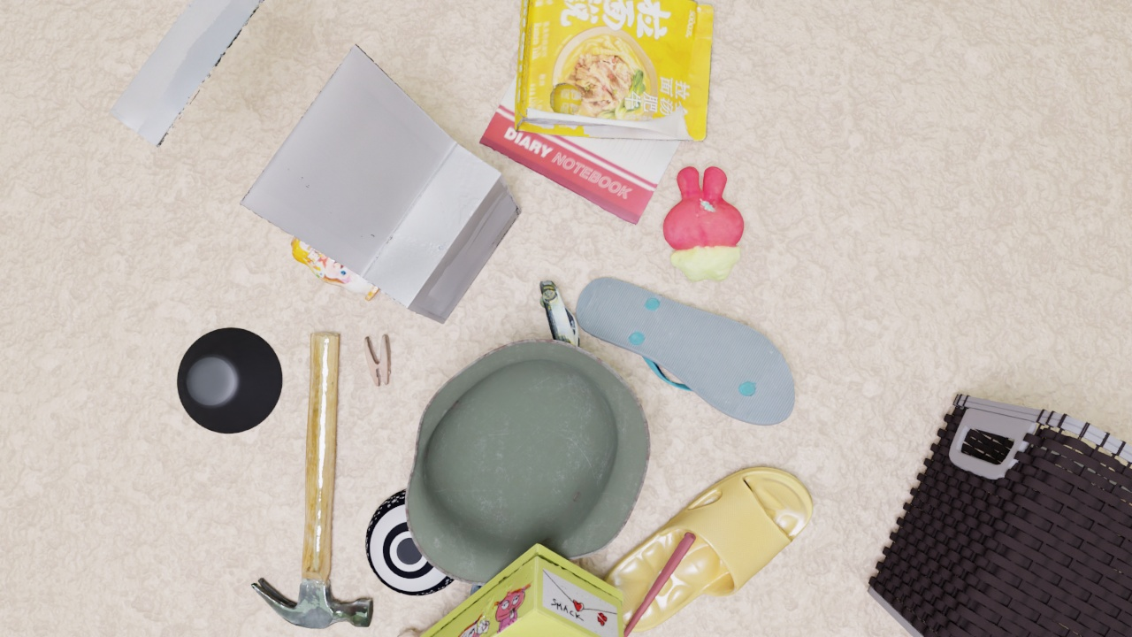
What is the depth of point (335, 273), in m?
0.891
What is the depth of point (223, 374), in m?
0.894
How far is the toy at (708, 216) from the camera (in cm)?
92.6
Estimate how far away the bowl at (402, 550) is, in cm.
90.0
